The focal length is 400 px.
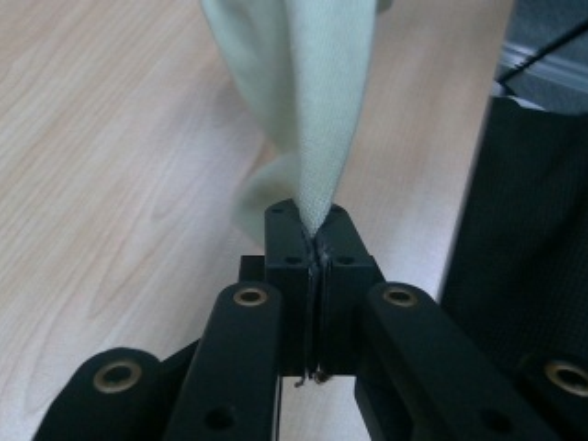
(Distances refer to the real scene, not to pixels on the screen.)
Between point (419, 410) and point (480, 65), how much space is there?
0.778 ft

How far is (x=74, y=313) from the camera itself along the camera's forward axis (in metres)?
0.156

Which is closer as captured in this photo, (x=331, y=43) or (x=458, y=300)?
(x=331, y=43)

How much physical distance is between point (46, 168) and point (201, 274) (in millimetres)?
99

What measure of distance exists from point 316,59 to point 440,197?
4.66 inches

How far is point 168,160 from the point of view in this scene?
19.4 centimetres

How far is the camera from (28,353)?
0.147m

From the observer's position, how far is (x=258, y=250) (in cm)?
17.7

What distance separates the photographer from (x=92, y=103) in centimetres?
21.0

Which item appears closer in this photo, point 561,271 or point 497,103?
point 561,271

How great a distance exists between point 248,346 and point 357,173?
149 millimetres

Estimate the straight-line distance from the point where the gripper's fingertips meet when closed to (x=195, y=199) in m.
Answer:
0.087

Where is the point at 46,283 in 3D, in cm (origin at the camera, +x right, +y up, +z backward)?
(-10.5, -2.7, -16.1)

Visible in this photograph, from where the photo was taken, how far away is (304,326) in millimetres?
77

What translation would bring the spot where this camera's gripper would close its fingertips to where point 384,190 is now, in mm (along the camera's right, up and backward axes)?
(42, 22, -79)

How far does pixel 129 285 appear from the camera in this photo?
0.163m

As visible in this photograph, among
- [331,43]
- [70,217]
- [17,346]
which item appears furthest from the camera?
[70,217]

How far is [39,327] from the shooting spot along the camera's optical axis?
0.500 ft

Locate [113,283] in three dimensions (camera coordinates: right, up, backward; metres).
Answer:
(-0.077, -0.027, -0.163)

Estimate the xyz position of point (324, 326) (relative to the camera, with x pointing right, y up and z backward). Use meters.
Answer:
(0.006, -0.020, -0.076)

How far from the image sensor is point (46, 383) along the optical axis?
143mm

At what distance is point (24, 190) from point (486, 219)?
0.225 meters

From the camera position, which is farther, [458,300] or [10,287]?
[458,300]

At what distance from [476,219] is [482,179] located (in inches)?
0.96

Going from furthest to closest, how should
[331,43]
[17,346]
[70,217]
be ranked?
[70,217]
[17,346]
[331,43]

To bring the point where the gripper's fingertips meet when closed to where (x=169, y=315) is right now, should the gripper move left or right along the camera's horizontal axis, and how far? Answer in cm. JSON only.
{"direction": "left", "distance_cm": 5.2}

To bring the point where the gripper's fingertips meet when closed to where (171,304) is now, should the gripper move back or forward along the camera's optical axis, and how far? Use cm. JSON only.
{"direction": "forward", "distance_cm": 4.7}
